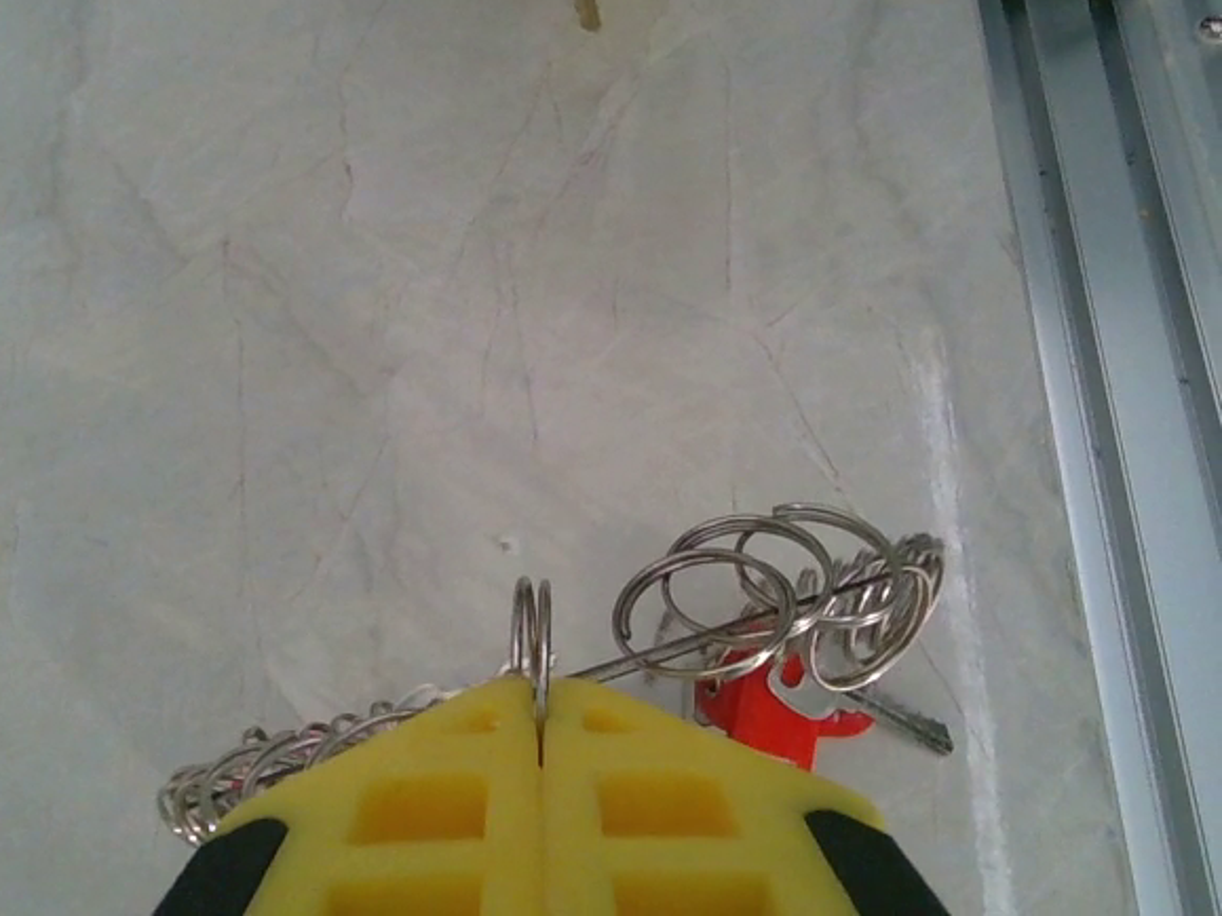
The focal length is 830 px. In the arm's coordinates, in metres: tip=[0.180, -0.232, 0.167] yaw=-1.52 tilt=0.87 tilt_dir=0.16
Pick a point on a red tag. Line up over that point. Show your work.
Red tag: at (775, 714)
Where the gripper would land: (614, 750)
Gap right in the picture ≈ 0.043 m
Gap up in the picture ≈ 0.008 m
Picture right, in the arm's axes = (cos(yaw), sin(yaw)) = (cos(-1.52), sin(-1.52)) = (0.051, -0.999)
Picture up, in the arm's axes = (-sin(yaw), cos(yaw)) = (0.999, 0.051)
Move = gap right × picture right + gap up × picture up = 0.043 × (0.051, -0.999) + 0.008 × (0.999, 0.051) = (0.010, -0.043) m
Target = tip + move = (0.180, -0.232) + (0.010, -0.043) = (0.190, -0.275) m
Length of the move = √(0.010² + (-0.043)²) = 0.044 m
Already lined up (within 0.02 m)? 0.044 ≥ 0.02, so no
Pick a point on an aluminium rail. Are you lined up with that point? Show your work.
Aluminium rail: at (1106, 431)
Where the gripper would land: (614, 750)
Gap right in the picture ≈ 0.152 m
Gap up in the picture ≈ 0.085 m
Picture right, in the arm's axes = (cos(yaw), sin(yaw)) = (cos(-1.52), sin(-1.52)) = (0.051, -0.999)
Picture up, in the arm's axes = (-sin(yaw), cos(yaw)) = (0.999, 0.051)
Move = gap right × picture right + gap up × picture up = 0.152 × (0.051, -0.999) + 0.085 × (0.999, 0.051) = (0.093, -0.148) m
Target = tip + move = (0.180, -0.232) + (0.093, -0.148) = (0.273, -0.380) m
Length of the move = √(0.093² + (-0.148)²) = 0.175 m
Lined up (within 0.02 m)? 0.175 ≥ 0.02, so no
